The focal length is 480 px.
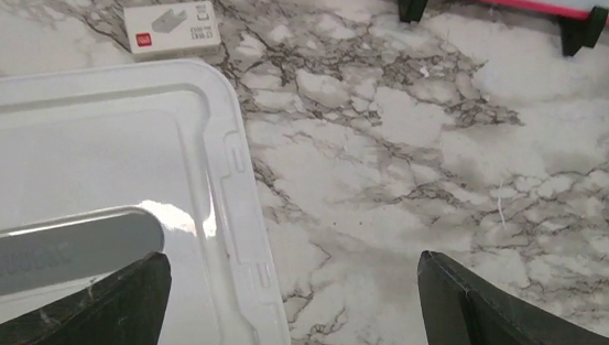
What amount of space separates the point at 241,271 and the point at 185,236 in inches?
1.55

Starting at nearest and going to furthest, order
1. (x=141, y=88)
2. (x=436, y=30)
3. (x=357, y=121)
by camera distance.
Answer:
(x=141, y=88), (x=357, y=121), (x=436, y=30)

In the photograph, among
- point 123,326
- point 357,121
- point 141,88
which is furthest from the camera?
point 357,121

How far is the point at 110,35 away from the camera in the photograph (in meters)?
0.313

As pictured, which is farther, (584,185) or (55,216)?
(584,185)

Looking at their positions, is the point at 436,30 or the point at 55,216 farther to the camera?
the point at 436,30

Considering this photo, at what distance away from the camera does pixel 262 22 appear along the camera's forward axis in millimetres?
340

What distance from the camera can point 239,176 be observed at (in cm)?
29.9

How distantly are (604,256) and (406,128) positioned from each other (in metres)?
0.193

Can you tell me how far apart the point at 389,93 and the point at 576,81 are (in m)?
0.174

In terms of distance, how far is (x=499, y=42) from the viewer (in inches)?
15.21

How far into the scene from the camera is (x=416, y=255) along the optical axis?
13.01 inches

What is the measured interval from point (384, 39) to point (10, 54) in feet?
0.814

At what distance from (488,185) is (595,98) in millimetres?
137

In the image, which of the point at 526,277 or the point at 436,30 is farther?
the point at 436,30

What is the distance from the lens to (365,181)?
333 mm

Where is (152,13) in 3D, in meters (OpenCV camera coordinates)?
(-0.095, -0.099, 0.306)

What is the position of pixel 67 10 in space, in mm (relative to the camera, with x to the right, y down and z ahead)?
(-149, -102, 310)

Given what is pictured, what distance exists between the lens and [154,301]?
0.441ft

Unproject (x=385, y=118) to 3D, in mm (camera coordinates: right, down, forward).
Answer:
(59, -39, 347)

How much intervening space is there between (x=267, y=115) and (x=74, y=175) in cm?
12.5

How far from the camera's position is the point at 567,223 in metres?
0.366

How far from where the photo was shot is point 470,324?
0.325ft
